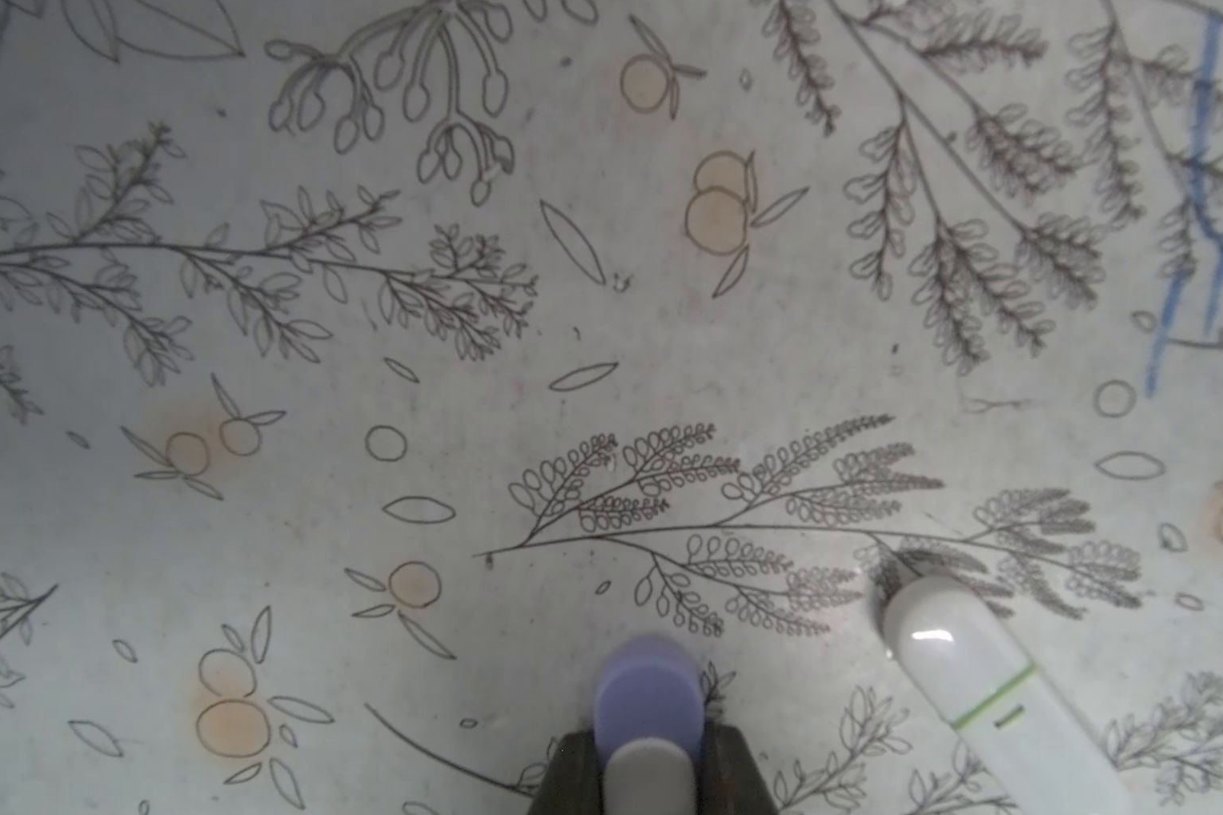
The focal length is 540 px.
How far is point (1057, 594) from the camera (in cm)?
8.8
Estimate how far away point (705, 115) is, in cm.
7.4
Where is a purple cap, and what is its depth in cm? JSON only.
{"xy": [645, 700], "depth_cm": 8.4}
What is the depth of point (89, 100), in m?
0.072
